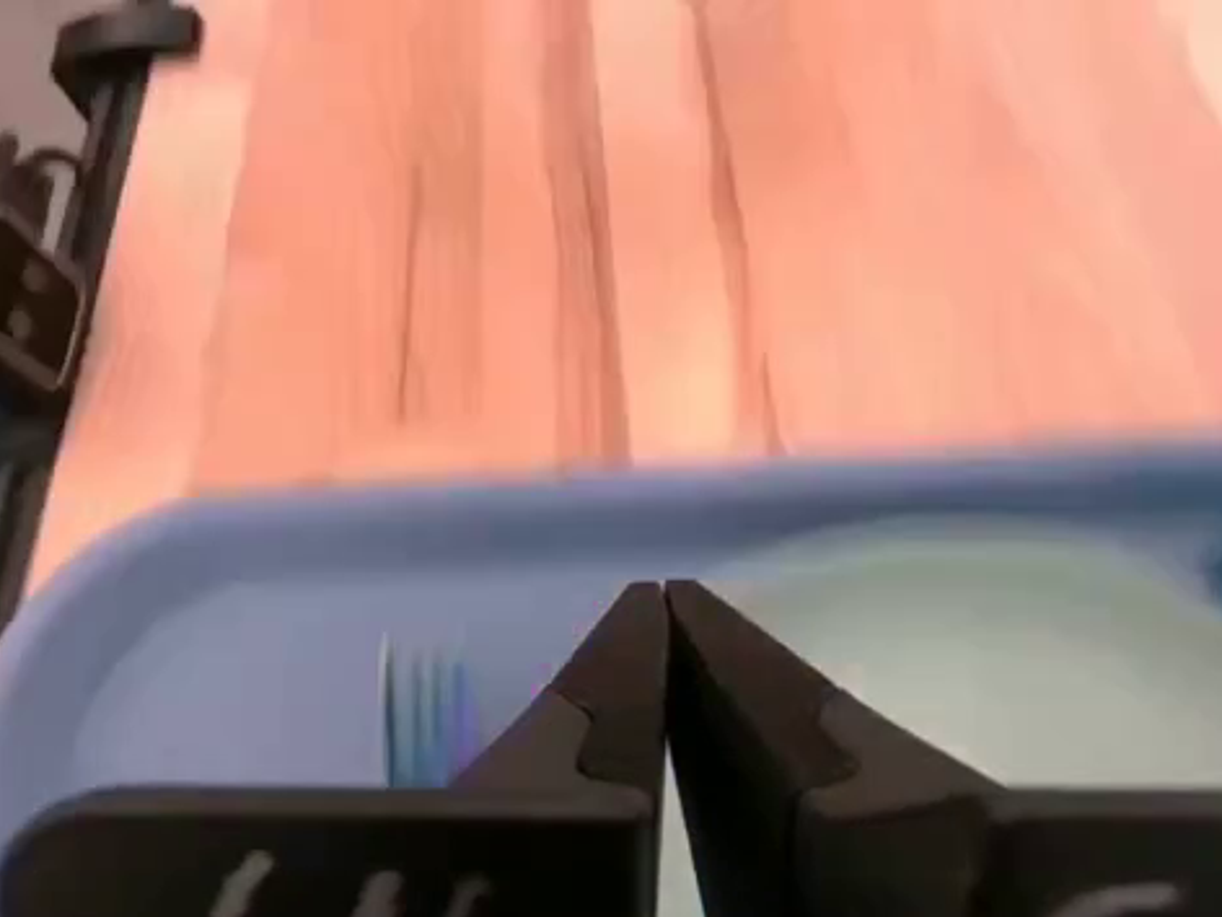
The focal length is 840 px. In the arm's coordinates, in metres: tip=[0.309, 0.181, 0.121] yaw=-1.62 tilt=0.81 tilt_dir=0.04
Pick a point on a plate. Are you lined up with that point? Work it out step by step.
Plate: at (987, 646)
Going straight down, the gripper lands at: (659, 740)
Gap right in the picture ≈ 0.087 m
Gap up in the picture ≈ 0.022 m
Picture right, in the arm's axes = (cos(yaw), sin(yaw)) = (cos(-1.62), sin(-1.62)) = (-0.049, -0.999)
Picture up, in the arm's axes = (-sin(yaw), cos(yaw)) = (0.999, -0.049)
Move = gap right × picture right + gap up × picture up = 0.087 × (-0.049, -0.999) + 0.022 × (0.999, -0.049) = (0.018, -0.088) m
Target = tip + move = (0.309, 0.181) + (0.018, -0.088) = (0.327, 0.093) m
Length of the move = √(0.018² + (-0.088)²) = 0.090 m
Lined up (within 0.02 m)? 0.090 ≥ 0.02, so no
